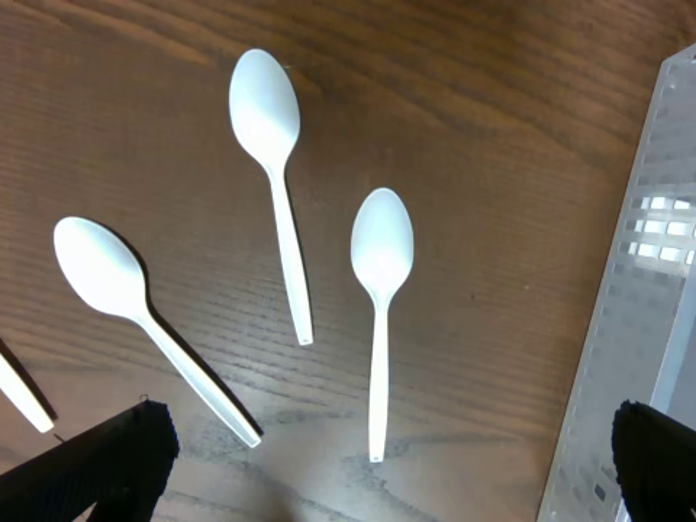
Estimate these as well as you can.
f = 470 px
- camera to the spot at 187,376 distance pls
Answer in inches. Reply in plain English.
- In camera coordinates, the spot at 187,376 has a depth of 11.2 in.
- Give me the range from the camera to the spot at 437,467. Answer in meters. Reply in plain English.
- The z-distance from the camera to the spot at 437,467 is 0.300 m.
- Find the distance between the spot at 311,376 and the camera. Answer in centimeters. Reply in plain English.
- The distance between the lens and the spot at 311,376 is 28.9 cm.
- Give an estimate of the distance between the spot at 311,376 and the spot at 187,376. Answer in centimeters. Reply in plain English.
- The actual distance between the spot at 311,376 and the spot at 187,376 is close to 7.2 cm.
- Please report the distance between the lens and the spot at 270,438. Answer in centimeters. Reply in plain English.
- The spot at 270,438 has a depth from the camera of 29.3 cm.
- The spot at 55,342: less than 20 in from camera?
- Yes
